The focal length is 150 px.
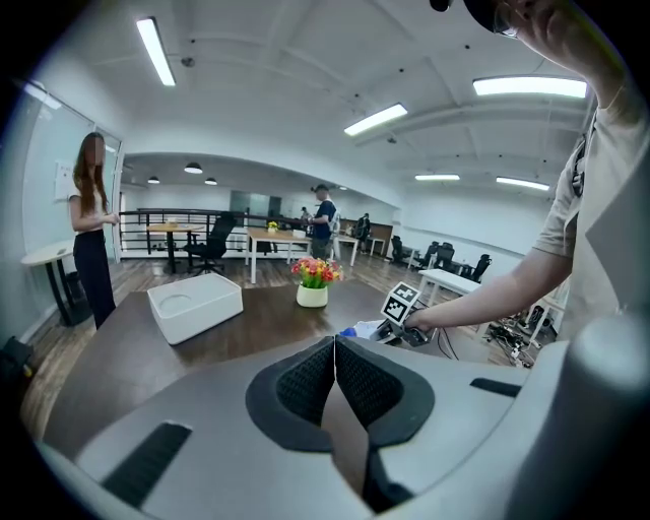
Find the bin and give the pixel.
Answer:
[195, 304]

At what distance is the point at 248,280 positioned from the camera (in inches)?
92.11

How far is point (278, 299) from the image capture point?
60.7 centimetres

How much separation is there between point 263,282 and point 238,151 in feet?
9.38

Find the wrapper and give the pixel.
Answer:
(358, 332)

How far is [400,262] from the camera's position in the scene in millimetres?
5772

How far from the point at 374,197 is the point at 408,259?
2674 mm

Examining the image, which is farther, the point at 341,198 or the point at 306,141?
the point at 341,198

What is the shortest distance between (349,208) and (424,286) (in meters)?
5.38

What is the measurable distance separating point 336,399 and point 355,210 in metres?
6.60

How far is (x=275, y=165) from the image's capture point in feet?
10.24

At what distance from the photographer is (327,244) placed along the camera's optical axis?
265.8cm

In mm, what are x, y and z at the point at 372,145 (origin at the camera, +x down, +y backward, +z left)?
(-3373, -3831, -1166)

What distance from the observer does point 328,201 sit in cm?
243.5

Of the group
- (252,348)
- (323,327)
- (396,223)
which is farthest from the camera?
(396,223)

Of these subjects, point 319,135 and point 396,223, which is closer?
point 319,135

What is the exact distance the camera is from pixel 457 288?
1273 millimetres

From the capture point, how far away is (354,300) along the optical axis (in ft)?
2.32

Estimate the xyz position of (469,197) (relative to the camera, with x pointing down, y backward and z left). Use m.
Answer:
(-1.983, -3.683, -4.323)
